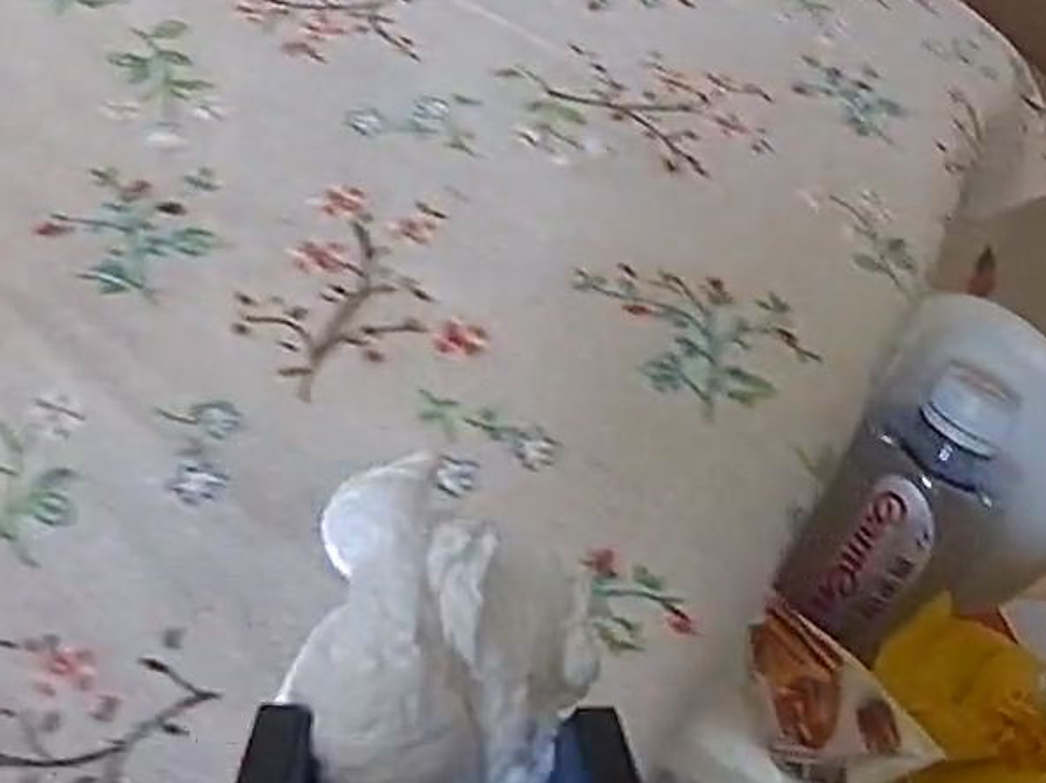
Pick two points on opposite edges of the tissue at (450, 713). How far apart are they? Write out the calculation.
Physical size ≈ 2.8 cm
Edge pixels: (284, 685), (554, 732)
Size in the image = √((554 − 284)² + (732 − 685)²) = 274 px
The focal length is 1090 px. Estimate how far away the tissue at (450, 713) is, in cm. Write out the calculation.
Distance from the camera = focal length × physical size ÷ size in the image = 1090 × 2.8 ÷ 274 = 11.1 cm
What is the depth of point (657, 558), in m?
0.202
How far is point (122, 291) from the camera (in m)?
0.217
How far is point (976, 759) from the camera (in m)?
0.318
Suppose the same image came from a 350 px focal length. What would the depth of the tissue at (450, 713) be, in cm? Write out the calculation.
Distance from the camera = focal length × physical size ÷ size in the image = 350 × 2.8 ÷ 274 = 3.6 cm
